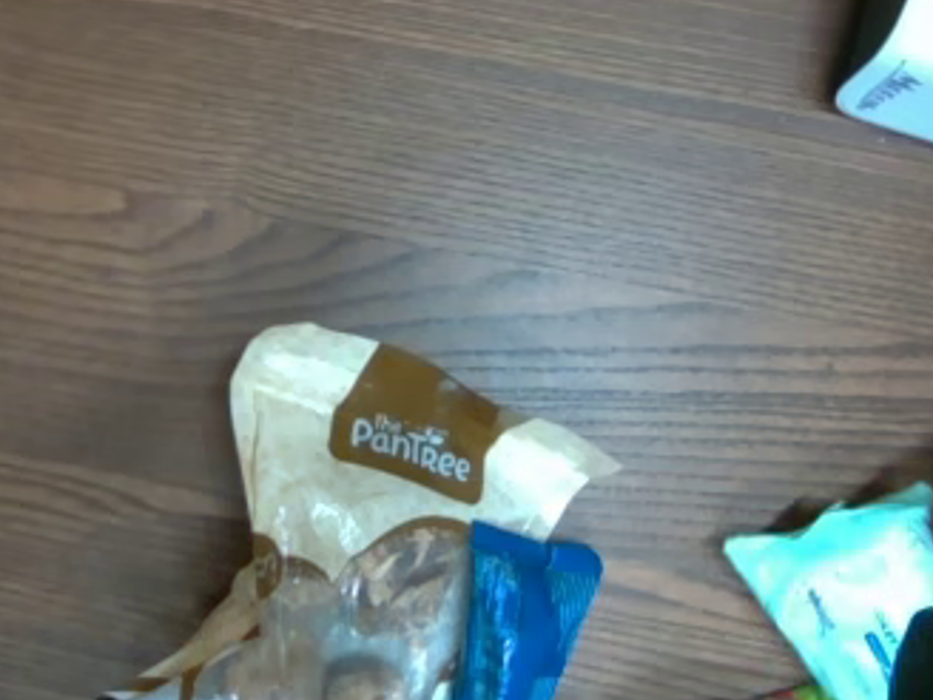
- how far till the fingertips are even with the blue packet
A) 22.6 cm
B) 49.3 cm
- A
- Test item: indicate whether the blue packet is located left or right of the gripper.
A) left
B) right
- B
